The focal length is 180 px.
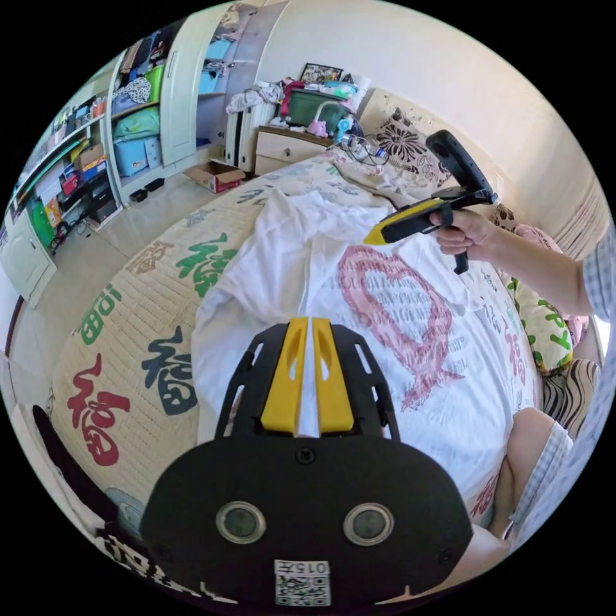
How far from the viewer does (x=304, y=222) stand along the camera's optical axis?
1.035 feet

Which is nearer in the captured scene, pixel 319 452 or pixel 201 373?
pixel 319 452

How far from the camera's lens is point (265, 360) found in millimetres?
86

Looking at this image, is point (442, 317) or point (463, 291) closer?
point (442, 317)

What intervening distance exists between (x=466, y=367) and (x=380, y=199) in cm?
54.3

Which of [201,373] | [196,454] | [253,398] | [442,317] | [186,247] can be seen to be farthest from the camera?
[442,317]

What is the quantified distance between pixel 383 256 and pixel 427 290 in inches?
4.42

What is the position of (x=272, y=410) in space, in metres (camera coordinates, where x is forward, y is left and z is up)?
(0.064, 0.015, -0.039)

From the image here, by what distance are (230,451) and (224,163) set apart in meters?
1.850

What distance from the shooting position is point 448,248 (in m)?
0.195

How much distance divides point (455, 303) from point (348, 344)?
0.379 meters

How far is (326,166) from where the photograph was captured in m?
0.577

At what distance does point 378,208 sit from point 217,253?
42.0cm

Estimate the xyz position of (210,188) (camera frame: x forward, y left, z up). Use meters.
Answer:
(1.057, 0.760, 0.952)

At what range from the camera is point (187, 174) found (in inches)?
37.62

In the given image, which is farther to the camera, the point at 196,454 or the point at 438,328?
the point at 438,328

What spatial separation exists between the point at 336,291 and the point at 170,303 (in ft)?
0.742

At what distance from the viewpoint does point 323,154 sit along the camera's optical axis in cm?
67.6

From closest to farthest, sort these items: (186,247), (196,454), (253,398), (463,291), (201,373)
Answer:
1. (196,454)
2. (253,398)
3. (201,373)
4. (186,247)
5. (463,291)

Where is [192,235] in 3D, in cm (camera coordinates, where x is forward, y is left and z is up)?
(25.5, 20.4, 13.5)

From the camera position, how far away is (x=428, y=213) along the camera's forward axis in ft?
0.510

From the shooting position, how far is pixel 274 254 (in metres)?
0.251

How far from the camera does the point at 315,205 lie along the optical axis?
0.370 metres
